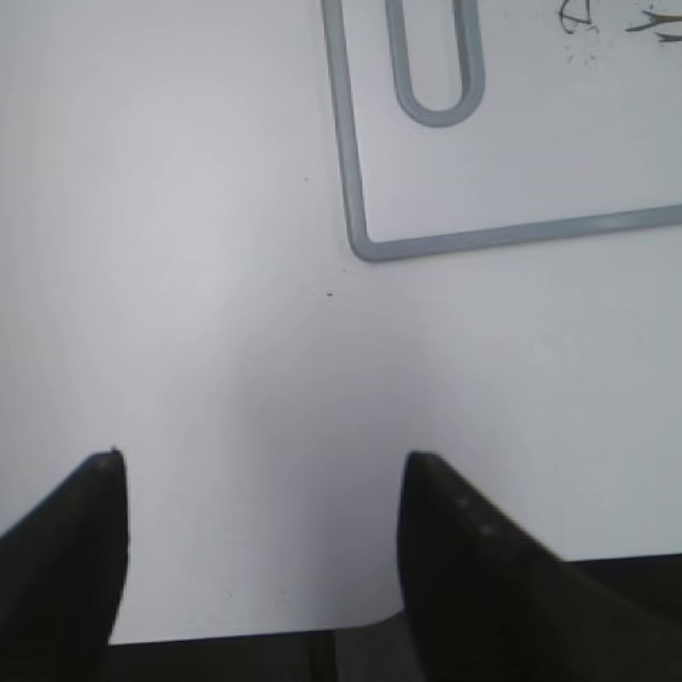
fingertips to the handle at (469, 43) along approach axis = 23.5 centimetres
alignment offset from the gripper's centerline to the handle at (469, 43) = 9.3 centimetres right, 7.9 centimetres up
